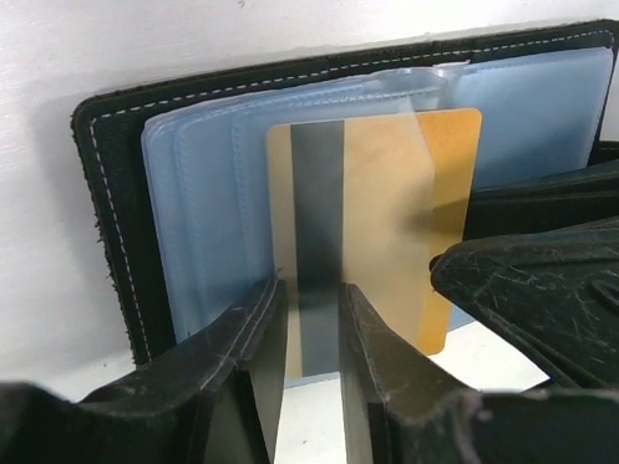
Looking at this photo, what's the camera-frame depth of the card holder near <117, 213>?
12.1 cm

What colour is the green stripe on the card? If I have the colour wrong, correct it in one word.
Black

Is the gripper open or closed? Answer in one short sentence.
The gripper at the bottom looks almost closed, with only a narrow gap between its fingers.

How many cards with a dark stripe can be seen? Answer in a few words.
Just one card

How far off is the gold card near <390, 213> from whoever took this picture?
14.5 cm

